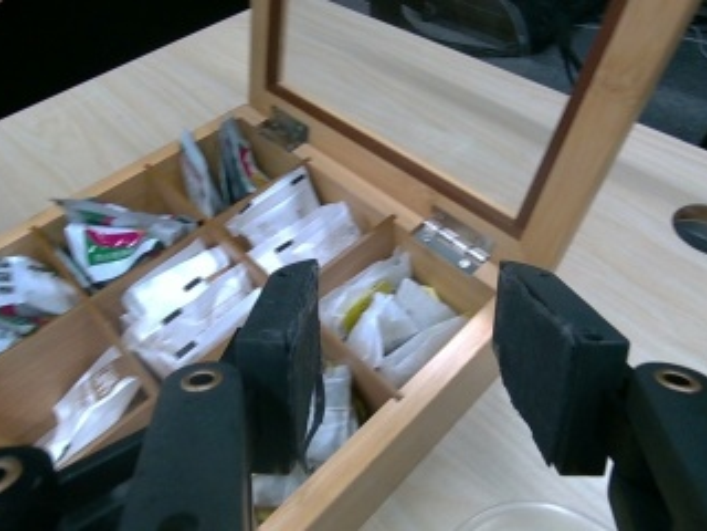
Report the longest visible dimension of the lid hinge near <442, 233>. Give it in cm. Reply in plain English. -> That's around 3.8 cm.
Please check if the lid hinge near <442, 233>'s width goes beyond 3 cm. -> no
Can you tell how far the lid hinge near <442, 233> is from the camera? Give it in cm. Reply in plain English. -> 24.2 cm from the camera.
